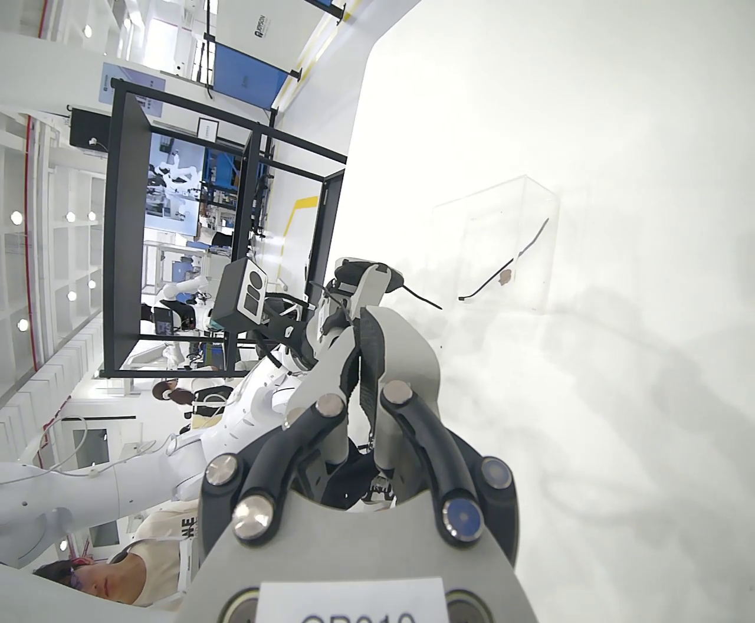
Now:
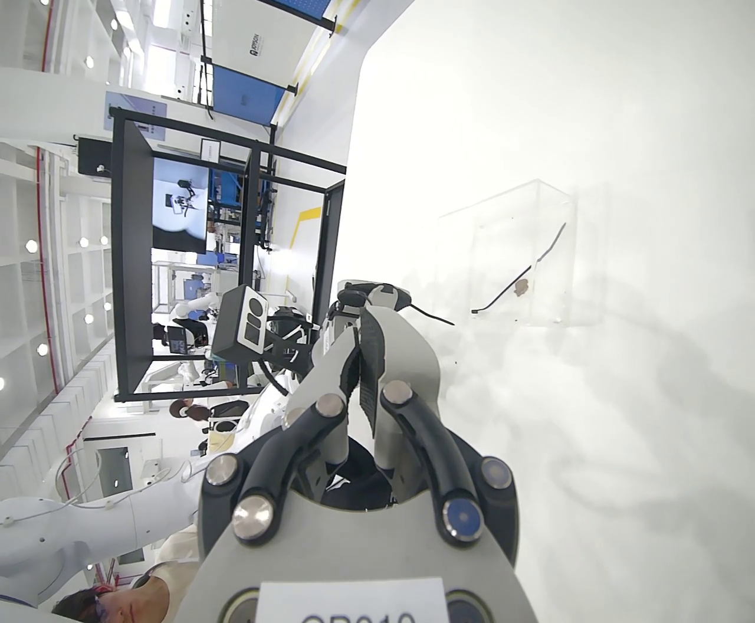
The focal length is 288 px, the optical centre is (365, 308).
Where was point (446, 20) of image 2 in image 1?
[453, 20]
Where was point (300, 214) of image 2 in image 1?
[296, 202]
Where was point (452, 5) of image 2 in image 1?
[459, 5]
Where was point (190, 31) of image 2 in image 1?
[194, 7]
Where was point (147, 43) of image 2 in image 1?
[148, 16]
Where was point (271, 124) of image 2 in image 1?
[271, 108]
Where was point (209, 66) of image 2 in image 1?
[211, 44]
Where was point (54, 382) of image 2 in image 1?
[34, 358]
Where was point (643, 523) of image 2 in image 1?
[602, 493]
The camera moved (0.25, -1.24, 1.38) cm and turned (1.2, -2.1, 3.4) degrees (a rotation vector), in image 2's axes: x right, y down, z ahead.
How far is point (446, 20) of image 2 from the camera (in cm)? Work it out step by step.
In image 1: (453, 20)
Lens distortion: too large to triangulate
Depth by eye ≈ 31.8 cm
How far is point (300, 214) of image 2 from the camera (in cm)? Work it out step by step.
In image 1: (296, 202)
Lens distortion: small
Without the rotation = (296, 202) rotated by (-1.2, 2.1, -3.4) degrees = (302, 214)
Shift in x = 302 - 300 = 2 px, too small to triangulate
Depth by eye ≈ 345.2 cm
